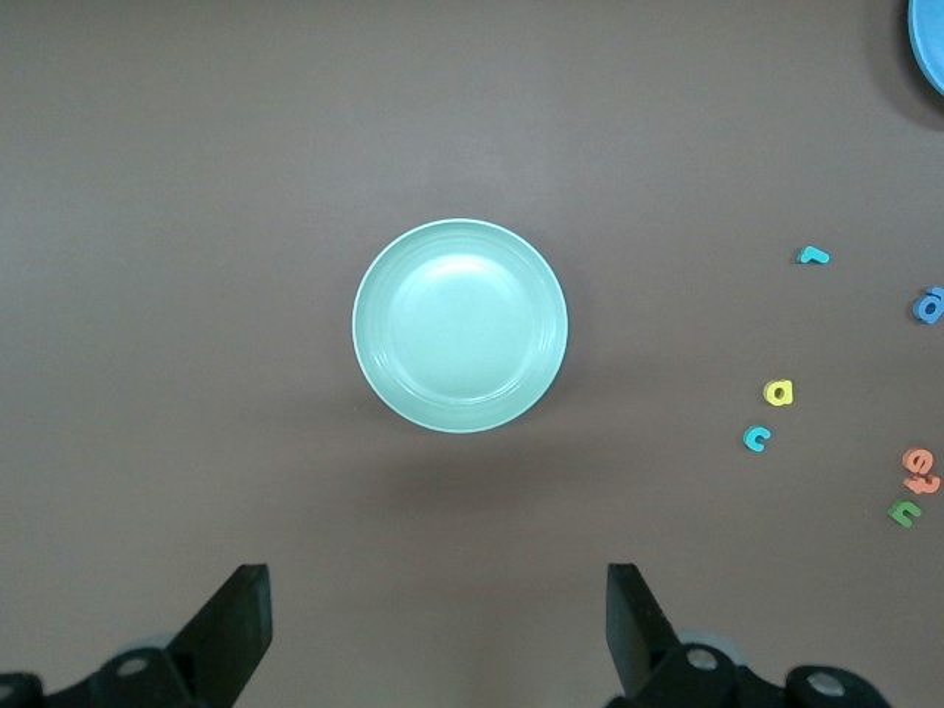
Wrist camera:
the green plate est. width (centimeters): 19.9
